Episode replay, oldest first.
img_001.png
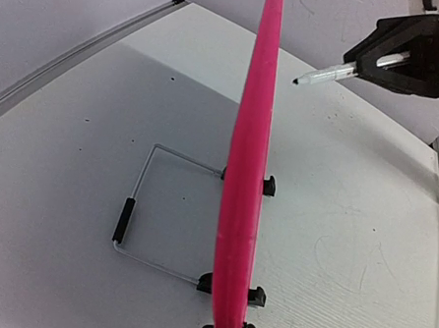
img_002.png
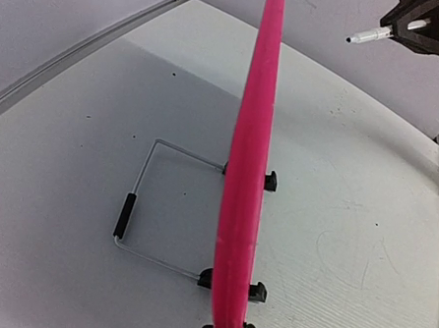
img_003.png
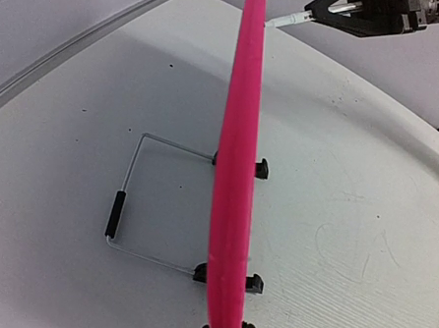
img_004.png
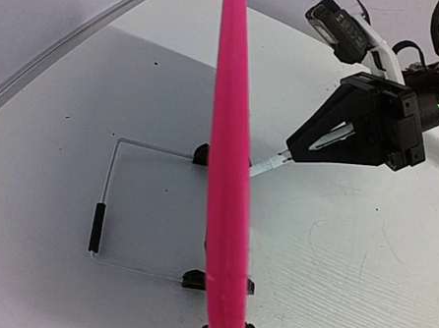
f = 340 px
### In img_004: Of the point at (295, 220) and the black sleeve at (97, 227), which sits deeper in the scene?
The point at (295, 220).

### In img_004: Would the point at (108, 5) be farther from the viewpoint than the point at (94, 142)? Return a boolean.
True

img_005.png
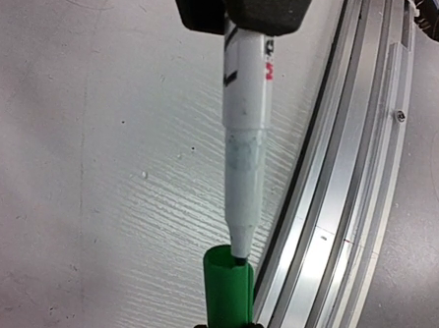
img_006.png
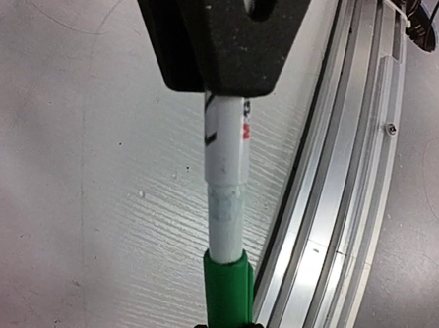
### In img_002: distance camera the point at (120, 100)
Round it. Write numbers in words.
Forty-seven centimetres.

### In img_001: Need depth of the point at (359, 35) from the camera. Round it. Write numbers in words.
Sixty-seven centimetres.

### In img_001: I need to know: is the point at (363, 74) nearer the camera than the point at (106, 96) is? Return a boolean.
True

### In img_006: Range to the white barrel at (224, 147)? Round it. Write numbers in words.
Seven centimetres.

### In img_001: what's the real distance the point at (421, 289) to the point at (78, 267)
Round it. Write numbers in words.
Forty-eight centimetres.

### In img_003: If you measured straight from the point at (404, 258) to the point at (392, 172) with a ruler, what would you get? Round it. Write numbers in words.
Seventeen centimetres.

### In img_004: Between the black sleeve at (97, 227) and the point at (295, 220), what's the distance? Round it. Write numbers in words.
Twenty-four centimetres.

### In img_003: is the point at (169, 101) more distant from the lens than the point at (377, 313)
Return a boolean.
True

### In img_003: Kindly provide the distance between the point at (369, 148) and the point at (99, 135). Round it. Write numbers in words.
Forty-four centimetres.

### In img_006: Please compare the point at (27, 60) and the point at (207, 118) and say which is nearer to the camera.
The point at (207, 118).

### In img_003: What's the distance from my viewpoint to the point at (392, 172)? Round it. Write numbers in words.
Fifty-three centimetres.

